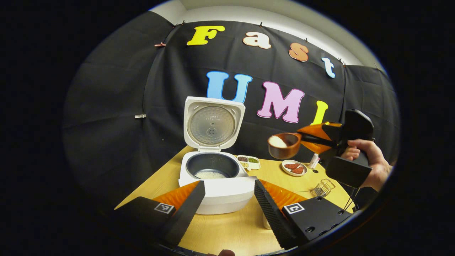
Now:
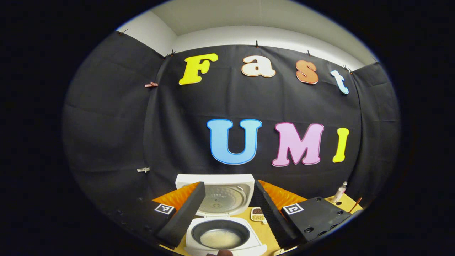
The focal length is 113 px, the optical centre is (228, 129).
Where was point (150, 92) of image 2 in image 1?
[157, 51]
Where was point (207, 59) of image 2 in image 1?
[214, 29]
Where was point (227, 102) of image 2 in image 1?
[227, 60]
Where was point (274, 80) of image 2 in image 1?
[269, 51]
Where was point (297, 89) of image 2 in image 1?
[286, 61]
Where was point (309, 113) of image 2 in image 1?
[293, 81]
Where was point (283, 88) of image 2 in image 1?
[274, 58]
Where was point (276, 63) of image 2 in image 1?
[274, 40]
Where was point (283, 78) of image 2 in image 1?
[277, 51]
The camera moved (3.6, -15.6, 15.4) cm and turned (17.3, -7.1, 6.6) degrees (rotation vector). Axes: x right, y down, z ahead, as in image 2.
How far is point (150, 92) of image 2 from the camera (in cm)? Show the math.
In image 1: (157, 51)
Lens distortion: too large to triangulate
Depth ≈ 72.0 cm
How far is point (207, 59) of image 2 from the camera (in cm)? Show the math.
In image 1: (214, 29)
Lens distortion: too large to triangulate
Depth ≈ 75.0 cm
